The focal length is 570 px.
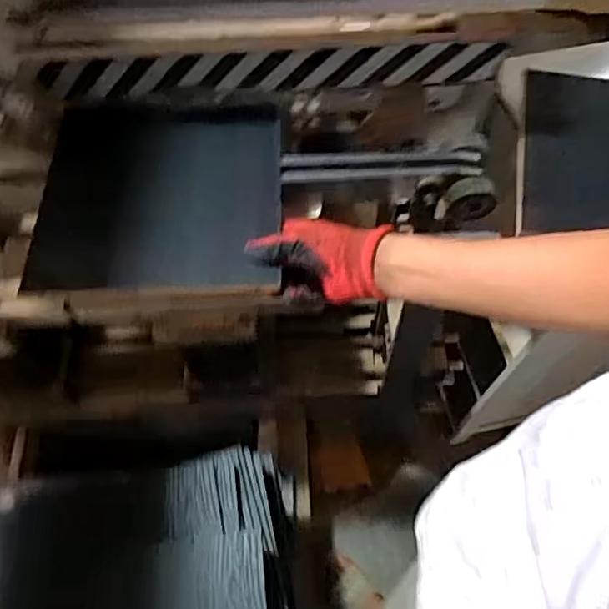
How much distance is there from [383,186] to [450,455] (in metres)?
0.922

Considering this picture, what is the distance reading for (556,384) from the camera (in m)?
1.259

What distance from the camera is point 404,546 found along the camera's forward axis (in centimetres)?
132.0

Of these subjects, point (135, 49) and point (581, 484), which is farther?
point (135, 49)

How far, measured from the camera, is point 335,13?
59.2 cm

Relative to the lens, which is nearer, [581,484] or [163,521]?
[581,484]

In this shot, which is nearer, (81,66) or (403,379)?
(81,66)

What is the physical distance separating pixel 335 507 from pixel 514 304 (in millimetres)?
1001

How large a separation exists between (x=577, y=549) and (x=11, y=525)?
67.9 centimetres

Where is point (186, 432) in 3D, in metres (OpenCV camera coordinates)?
(-0.248, 0.269, 1.200)

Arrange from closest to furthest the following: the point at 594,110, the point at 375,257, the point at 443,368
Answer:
the point at 375,257 < the point at 594,110 < the point at 443,368

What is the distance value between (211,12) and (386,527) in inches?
45.68

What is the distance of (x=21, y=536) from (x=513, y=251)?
66.6 cm

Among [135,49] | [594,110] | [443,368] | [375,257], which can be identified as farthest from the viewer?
[443,368]

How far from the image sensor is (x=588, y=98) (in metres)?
0.770

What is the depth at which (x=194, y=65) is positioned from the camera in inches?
25.50

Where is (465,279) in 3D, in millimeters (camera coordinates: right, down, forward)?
(138, -22, 489)

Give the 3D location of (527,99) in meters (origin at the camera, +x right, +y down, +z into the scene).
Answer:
(0.298, -0.273, 0.763)

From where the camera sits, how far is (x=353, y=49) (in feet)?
2.076

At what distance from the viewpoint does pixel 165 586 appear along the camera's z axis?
73.1 cm

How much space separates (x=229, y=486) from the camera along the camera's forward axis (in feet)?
2.400

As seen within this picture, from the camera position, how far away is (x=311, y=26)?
606 millimetres

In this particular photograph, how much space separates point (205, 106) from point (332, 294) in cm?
30.3
